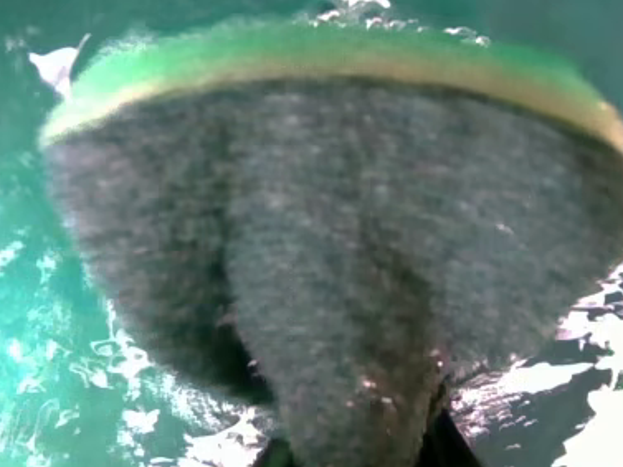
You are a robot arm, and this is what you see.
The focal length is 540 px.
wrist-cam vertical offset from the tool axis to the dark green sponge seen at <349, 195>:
Up: 0.046 metres.
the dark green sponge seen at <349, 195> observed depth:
0.070 metres.
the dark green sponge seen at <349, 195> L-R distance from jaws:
Left: 0.002 metres.
